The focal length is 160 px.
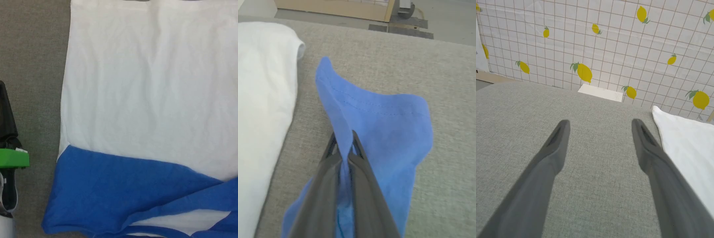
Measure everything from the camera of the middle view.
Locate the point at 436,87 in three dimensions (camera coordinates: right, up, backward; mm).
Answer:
(69, 27, -150)

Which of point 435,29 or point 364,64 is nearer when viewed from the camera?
point 364,64

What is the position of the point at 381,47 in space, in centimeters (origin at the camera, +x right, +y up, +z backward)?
(2.4, 7.2, -16.8)

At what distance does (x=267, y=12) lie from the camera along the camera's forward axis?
60.9 centimetres

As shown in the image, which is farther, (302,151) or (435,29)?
(435,29)

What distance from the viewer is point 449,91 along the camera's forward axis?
14.9cm

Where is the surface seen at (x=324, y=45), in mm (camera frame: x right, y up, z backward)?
(-32, 73, -160)

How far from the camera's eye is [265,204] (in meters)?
0.098

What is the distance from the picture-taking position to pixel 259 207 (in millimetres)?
96

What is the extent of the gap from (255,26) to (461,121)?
19.8cm

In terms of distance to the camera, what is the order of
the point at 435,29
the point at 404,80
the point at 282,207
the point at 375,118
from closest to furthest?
the point at 282,207 < the point at 375,118 < the point at 404,80 < the point at 435,29

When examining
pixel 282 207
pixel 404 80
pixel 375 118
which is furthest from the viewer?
pixel 404 80

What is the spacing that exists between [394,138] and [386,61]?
0.080 m

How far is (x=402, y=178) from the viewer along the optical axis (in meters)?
0.112

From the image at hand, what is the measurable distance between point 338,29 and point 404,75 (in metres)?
0.090

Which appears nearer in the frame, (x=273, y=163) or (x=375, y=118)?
(x=273, y=163)

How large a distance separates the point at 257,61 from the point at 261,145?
73 mm

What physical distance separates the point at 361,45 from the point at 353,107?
75 mm

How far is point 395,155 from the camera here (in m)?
0.111

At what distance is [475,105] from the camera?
0.146 meters

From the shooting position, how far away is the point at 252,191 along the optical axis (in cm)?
9.8

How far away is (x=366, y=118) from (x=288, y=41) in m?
0.089

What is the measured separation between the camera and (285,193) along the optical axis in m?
0.101
